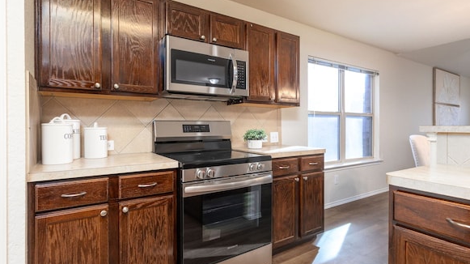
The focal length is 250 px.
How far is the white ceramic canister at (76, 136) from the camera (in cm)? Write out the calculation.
Endpoints: (63, 113), (79, 158)
Actual size ≈ 34.1 cm
Apparent size = sqrt((79 - 63)^2 + (158 - 113)^2) = 48 px
Depth = focal length * actual size / apparent size = 250 * 34.1 / 48 = 177.6 cm
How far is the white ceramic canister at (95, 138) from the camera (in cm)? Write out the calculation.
Endpoints: (95, 122), (95, 158)
Actual size ≈ 26.9 cm
Apparent size = 158 - 122 = 36 px
Depth = focal length * actual size / apparent size = 250 * 26.9 / 36 = 186.8 cm
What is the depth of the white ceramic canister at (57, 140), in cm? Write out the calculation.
Endpoints: (52, 120), (52, 165)
Actual size ≈ 27.9 cm
Apparent size = 165 - 120 = 45 px
Depth = focal length * actual size / apparent size = 250 * 27.9 / 45 = 155.0 cm
